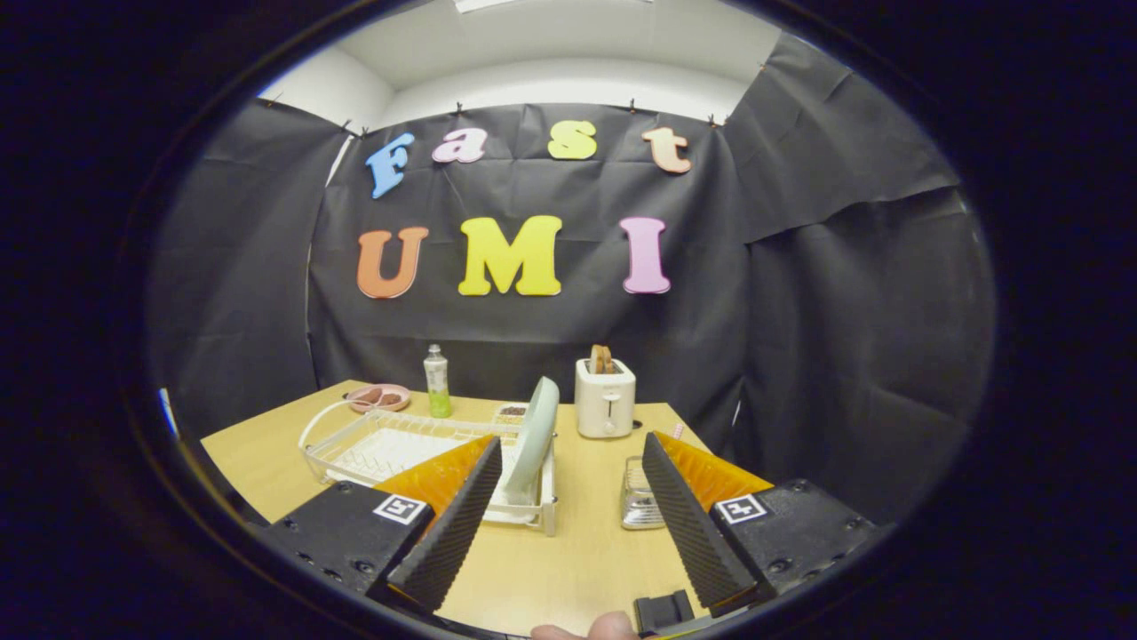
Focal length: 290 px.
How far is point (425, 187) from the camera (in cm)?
83.5
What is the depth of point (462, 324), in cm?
89.9
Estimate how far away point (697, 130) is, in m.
0.89
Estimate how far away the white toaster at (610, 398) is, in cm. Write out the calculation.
Real size ≈ 12.8 cm
Endpoints: (575, 398), (634, 398)
Apparent size = 634 − 575 = 59 px
Depth = focal length × real size ÷ apparent size = 290 × 12.8 ÷ 59 = 62.9 cm
